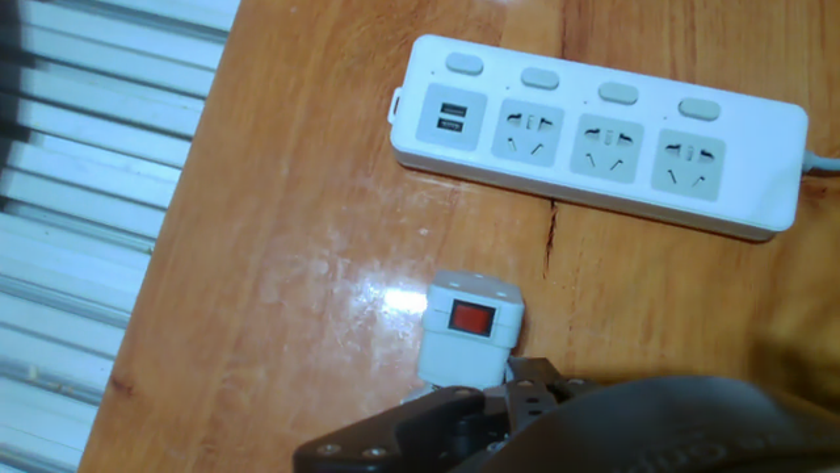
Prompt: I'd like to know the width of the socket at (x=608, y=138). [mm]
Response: I'd estimate 33 mm.

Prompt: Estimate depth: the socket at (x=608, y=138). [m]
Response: Its depth is about 0.315 m.

